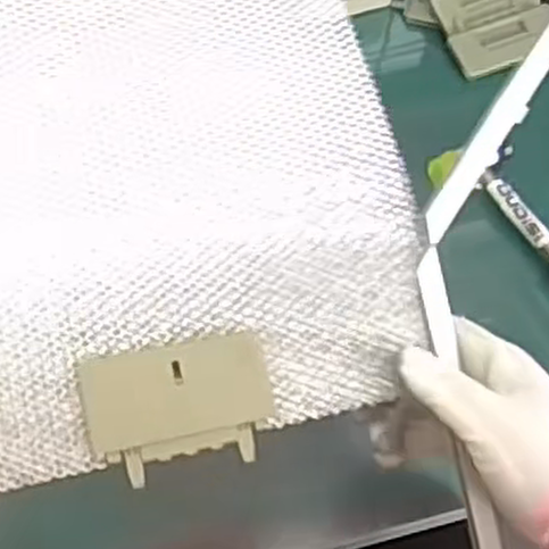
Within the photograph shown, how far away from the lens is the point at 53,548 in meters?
0.715

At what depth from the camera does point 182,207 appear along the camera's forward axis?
41.7 centimetres

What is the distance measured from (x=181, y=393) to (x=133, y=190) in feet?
0.332

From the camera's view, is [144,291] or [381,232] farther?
[381,232]

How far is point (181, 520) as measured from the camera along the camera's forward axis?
0.731 meters

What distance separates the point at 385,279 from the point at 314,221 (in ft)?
0.149

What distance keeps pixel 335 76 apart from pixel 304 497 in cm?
37.8

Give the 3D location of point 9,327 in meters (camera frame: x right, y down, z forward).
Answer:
(-0.116, 0.024, 0.375)

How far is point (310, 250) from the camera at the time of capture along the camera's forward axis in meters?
0.426

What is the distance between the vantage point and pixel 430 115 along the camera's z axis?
0.750 meters

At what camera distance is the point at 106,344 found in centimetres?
38.5

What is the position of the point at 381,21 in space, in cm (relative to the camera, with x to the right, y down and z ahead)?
(9.3, -22.2, 76.1)

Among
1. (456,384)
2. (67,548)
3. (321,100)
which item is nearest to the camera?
(456,384)

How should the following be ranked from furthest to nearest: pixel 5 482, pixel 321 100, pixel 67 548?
1. pixel 67 548
2. pixel 321 100
3. pixel 5 482

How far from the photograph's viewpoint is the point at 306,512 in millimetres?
708

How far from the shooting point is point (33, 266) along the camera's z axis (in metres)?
0.386

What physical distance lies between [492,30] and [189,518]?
0.478 meters

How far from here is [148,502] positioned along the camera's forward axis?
2.407 feet

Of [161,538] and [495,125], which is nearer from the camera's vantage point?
[495,125]

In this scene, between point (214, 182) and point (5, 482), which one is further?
point (214, 182)

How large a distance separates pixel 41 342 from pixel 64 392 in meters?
0.024

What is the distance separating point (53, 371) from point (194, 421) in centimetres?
6.7

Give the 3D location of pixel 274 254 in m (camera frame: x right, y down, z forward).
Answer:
(0.000, -0.010, 0.421)
